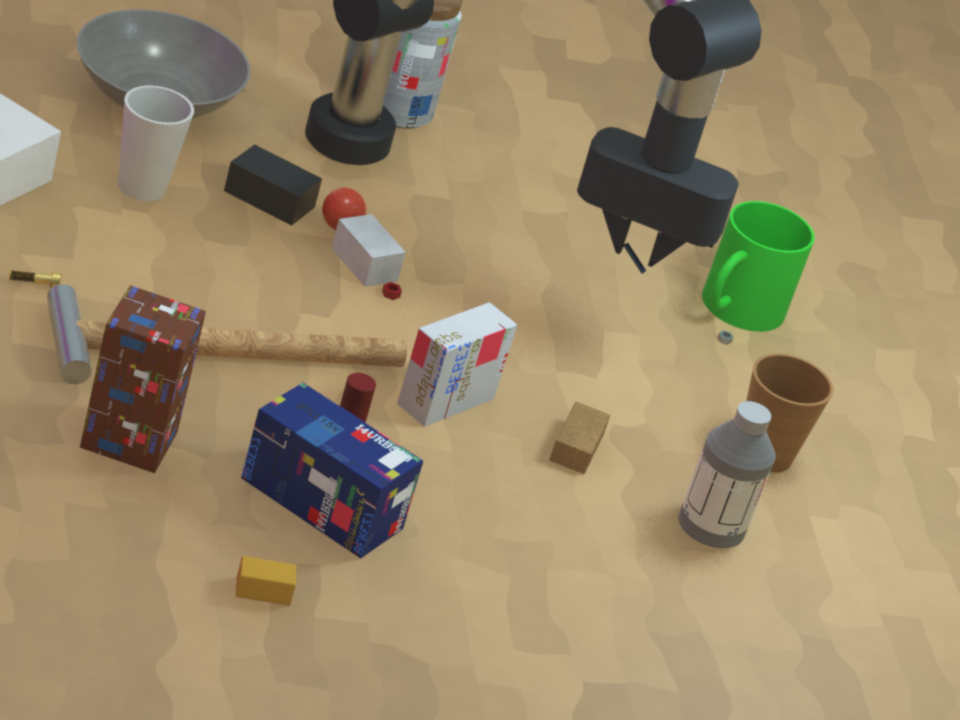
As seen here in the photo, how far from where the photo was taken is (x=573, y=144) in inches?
120.25

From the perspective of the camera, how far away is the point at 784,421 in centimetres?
262.5

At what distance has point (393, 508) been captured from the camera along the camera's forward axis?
7.966ft

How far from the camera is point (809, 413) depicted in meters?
2.622

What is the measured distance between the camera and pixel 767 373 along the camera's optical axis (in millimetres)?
2671

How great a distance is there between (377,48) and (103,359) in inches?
23.14

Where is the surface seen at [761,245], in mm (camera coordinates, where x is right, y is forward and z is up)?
(271, 2797, 110)

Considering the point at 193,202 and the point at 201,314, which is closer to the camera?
the point at 201,314

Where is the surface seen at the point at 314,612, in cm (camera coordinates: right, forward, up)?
(-13.4, 235.9, -20.5)

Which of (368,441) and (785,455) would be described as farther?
(785,455)

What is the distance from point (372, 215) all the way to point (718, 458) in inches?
18.51

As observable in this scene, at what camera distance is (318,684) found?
7.518ft

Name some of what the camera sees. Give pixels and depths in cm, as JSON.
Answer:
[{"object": "mug", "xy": [757, 266], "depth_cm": 280.8}]

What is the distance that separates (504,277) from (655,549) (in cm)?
39.7

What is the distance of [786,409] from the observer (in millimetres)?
2615

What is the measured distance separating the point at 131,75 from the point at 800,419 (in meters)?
0.793

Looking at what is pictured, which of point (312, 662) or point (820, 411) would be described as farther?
point (820, 411)

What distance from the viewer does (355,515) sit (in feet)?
7.909
